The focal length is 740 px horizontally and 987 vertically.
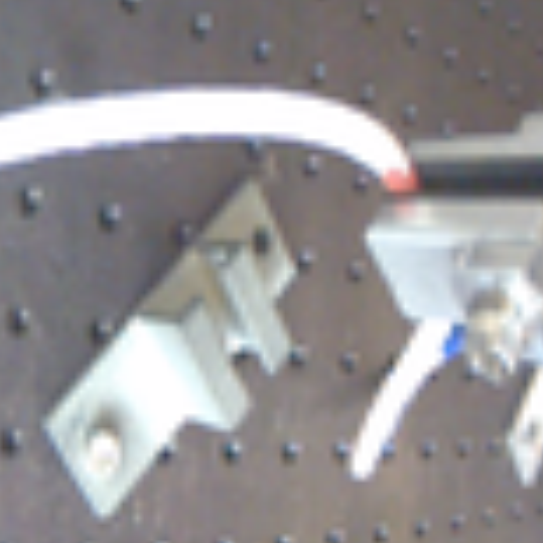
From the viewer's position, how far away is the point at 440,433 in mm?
289

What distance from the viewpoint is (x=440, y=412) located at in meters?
0.289

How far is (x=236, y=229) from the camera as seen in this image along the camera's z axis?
22.3 cm

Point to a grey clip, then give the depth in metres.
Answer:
[193,363], 0.198 metres

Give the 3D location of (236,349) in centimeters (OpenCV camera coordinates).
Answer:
(-1.1, 1.8, 22.4)

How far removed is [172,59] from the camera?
0.211 meters

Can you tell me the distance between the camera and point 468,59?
0.300m

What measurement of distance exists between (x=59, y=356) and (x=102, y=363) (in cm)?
1.2

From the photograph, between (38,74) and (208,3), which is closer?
(38,74)

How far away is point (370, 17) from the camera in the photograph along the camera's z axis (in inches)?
10.46

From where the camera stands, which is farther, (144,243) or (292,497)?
(292,497)

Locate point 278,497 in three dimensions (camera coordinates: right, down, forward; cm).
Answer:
(0.2, 5.5, 23.8)

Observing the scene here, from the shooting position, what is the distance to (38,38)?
0.608 ft

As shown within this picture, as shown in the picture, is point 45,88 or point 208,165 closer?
point 45,88

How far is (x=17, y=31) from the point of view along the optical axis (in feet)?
0.595

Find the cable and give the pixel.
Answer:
(95,137)

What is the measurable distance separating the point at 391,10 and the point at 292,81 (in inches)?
2.20

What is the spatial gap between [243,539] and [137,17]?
0.124 metres

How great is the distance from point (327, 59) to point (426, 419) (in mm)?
112
